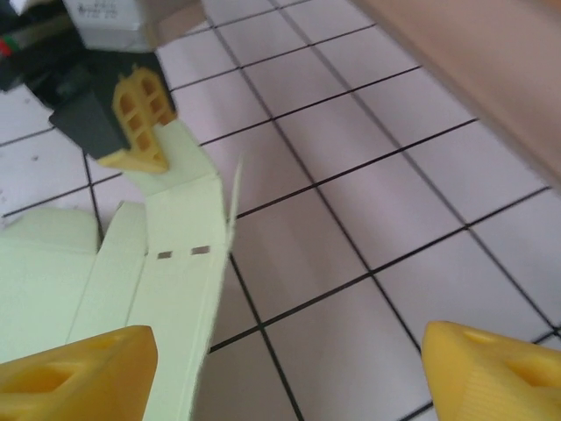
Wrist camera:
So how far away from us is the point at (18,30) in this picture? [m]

About 0.147 metres from the camera.

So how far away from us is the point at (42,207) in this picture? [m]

About 0.331 metres from the camera.

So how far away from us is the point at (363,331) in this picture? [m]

About 0.265 metres from the camera.

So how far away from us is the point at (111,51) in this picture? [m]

About 0.180 metres from the camera.

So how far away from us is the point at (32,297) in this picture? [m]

About 0.285 metres from the camera.

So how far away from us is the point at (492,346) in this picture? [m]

About 0.074 metres from the camera.

